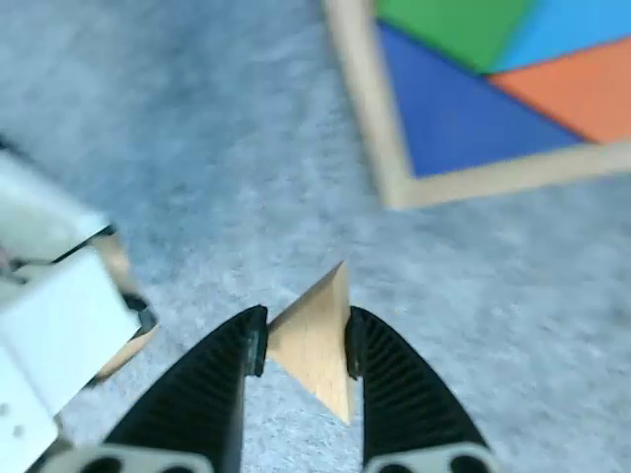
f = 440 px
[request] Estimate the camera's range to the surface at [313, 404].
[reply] 8.2 inches
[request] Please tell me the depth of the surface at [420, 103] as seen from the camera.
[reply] 5.1 inches
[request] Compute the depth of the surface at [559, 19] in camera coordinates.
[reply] 4.4 inches
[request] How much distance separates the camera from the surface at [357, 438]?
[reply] 8.3 inches
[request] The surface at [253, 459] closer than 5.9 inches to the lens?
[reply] no
